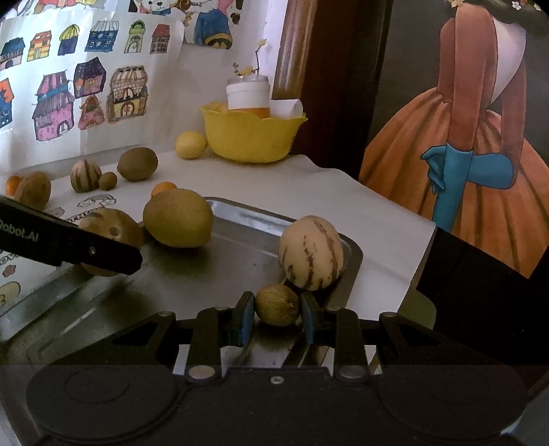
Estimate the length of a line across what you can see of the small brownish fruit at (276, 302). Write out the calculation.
Physical size ~ 2.5 cm
Edge pixels: (276, 283), (278, 326)
Apparent size = sqrt((278 - 276)**2 + (326 - 283)**2) = 43 px
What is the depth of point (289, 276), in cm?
18.9
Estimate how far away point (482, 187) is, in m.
0.480
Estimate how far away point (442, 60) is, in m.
0.425
